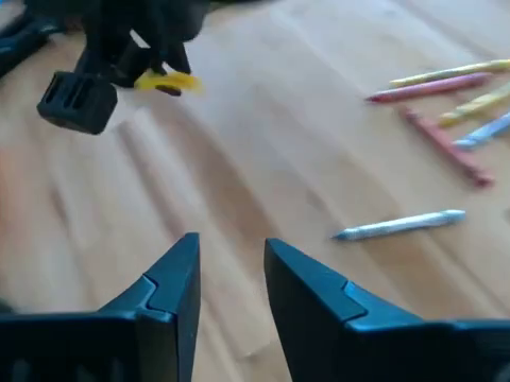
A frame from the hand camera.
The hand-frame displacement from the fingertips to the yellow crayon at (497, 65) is 8.8 inches right, 2.1 inches up and 7.9 inches forward.
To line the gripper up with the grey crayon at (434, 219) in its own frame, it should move 6.1 inches right and 2.0 inches down.
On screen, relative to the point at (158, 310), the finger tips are higher.
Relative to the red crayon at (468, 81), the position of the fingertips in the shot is lower.
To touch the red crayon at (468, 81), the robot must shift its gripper 8.0 inches right, 1.7 inches up and 7.8 inches forward.
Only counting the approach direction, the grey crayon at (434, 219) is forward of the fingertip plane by 5.2 inches.
